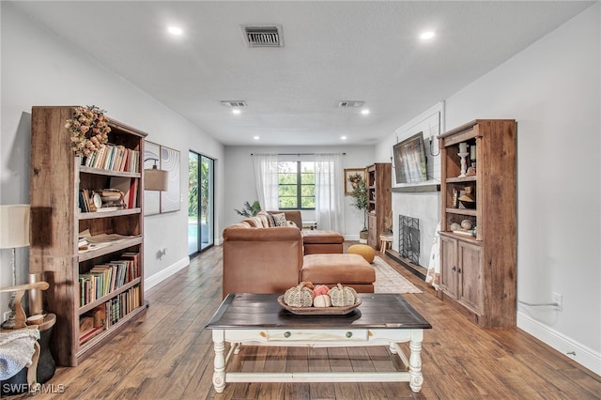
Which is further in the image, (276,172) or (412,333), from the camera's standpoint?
(276,172)

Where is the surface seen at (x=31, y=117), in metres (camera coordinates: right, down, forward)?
(-1.95, -0.60, 2.21)

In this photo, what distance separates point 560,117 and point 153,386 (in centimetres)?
357

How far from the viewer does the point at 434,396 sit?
6.10ft

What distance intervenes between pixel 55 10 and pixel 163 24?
703mm

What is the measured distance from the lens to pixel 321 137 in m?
6.91

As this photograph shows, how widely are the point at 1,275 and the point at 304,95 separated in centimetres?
336

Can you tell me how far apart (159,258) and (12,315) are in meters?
2.29

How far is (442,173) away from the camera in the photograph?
357 cm

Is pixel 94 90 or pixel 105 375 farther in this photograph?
pixel 94 90

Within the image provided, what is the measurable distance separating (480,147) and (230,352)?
280 cm

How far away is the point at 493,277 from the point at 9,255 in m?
3.88

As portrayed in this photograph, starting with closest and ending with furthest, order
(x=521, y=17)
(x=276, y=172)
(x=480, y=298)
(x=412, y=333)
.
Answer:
(x=412, y=333) → (x=521, y=17) → (x=480, y=298) → (x=276, y=172)

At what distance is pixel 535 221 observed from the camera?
2.66 m

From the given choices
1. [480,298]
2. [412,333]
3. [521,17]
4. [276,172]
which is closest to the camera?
[412,333]

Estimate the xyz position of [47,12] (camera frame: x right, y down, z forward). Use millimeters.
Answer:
(-1791, -1326, 2158)

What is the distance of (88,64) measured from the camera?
9.30ft

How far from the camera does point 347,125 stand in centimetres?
572

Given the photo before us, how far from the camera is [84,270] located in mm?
2736

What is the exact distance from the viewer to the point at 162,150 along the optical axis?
4387mm

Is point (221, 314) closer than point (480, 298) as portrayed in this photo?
Yes

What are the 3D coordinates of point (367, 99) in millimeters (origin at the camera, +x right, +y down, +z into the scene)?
(912, -1371, 4141)

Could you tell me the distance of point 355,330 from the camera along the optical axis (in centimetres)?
188
